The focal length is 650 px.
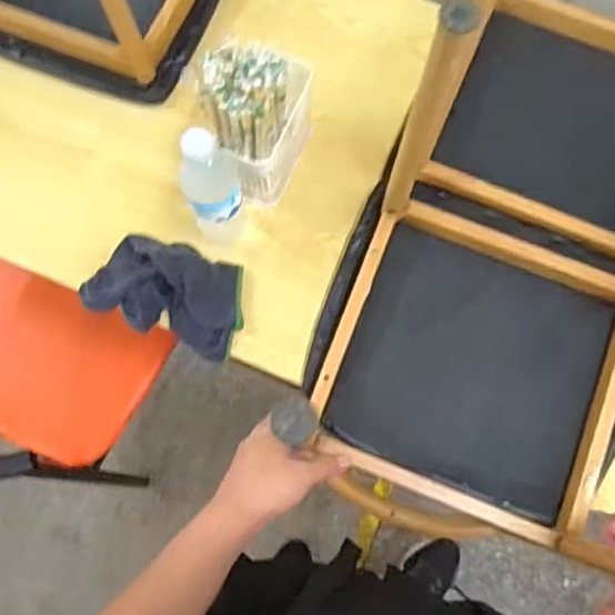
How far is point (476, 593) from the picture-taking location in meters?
1.374

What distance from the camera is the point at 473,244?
794mm

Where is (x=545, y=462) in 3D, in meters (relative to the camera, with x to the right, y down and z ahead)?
(0.275, 0.179, 0.754)

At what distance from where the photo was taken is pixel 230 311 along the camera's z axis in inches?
31.93

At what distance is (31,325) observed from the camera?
3.903 feet

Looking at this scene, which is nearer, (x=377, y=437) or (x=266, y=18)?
(x=377, y=437)

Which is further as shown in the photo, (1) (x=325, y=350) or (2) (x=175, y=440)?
(2) (x=175, y=440)

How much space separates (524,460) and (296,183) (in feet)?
1.442

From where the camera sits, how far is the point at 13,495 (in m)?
1.418

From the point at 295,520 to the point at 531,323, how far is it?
0.818m

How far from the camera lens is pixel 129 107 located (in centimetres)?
88.0

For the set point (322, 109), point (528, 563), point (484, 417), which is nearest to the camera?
point (484, 417)

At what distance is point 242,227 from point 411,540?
88.3cm

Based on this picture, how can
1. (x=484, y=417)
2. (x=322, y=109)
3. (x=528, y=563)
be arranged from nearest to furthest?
(x=484, y=417) < (x=322, y=109) < (x=528, y=563)

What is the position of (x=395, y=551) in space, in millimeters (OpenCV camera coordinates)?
(191, 528, 1416)

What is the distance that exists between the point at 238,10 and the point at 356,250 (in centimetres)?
41.1

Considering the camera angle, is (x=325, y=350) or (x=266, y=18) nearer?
(x=325, y=350)

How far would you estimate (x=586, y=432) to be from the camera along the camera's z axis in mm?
761

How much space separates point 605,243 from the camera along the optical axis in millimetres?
802

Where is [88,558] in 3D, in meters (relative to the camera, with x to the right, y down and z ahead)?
(-0.464, 0.532, 1.382)

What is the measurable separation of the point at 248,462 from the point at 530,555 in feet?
3.393

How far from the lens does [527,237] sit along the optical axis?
0.804 meters

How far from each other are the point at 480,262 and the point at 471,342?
9.8cm
